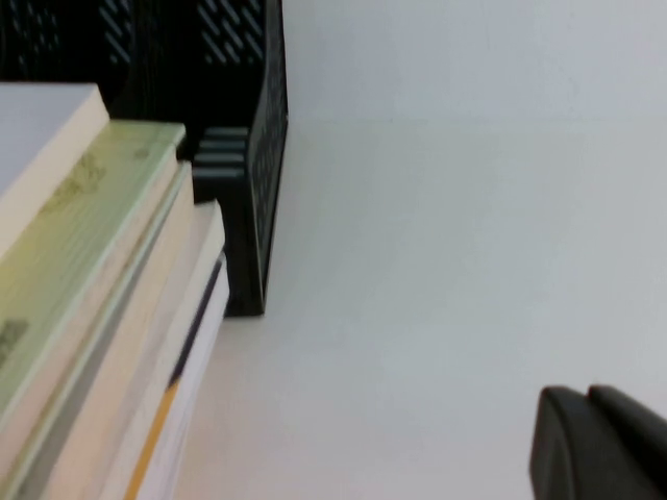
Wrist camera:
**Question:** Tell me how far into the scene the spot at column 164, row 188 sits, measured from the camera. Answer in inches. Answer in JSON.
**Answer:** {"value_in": 10.2}

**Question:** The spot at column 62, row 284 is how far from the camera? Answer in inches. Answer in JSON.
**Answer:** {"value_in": 7.7}

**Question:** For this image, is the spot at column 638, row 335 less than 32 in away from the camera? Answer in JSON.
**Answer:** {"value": true}

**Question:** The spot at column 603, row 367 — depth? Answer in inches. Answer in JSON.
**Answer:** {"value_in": 13.6}

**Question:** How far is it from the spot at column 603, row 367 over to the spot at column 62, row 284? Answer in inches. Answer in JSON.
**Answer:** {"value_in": 11.0}

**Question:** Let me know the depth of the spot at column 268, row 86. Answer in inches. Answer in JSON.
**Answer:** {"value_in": 16.4}

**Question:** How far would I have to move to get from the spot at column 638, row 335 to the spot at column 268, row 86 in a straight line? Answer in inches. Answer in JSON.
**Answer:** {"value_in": 10.7}

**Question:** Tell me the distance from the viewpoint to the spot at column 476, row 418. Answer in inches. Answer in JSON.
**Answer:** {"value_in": 12.5}

